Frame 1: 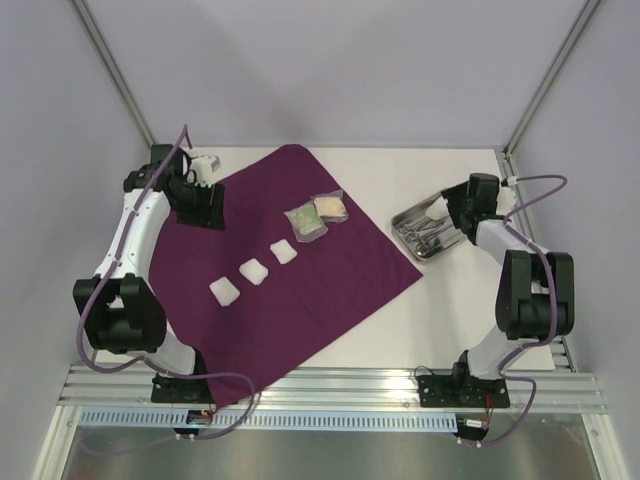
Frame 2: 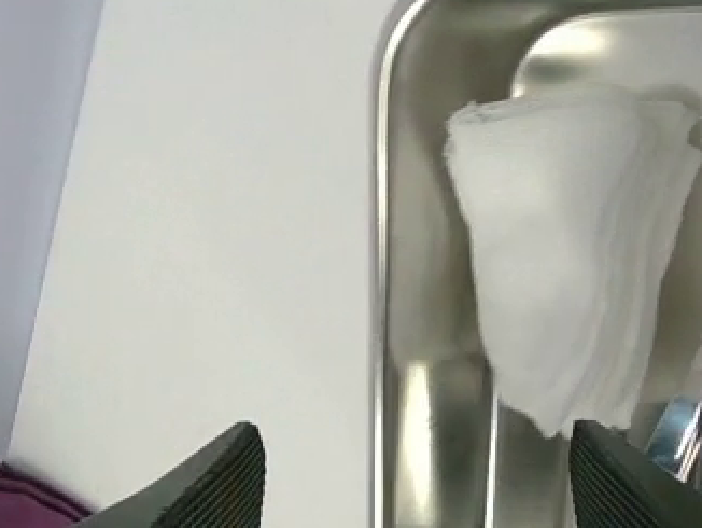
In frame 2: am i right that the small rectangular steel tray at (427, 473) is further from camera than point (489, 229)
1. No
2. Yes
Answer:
2
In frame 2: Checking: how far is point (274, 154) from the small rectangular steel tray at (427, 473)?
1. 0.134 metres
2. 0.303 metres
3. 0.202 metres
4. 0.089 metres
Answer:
1
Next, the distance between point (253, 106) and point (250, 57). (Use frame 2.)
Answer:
0.018 metres
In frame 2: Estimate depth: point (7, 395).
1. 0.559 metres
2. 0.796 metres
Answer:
1
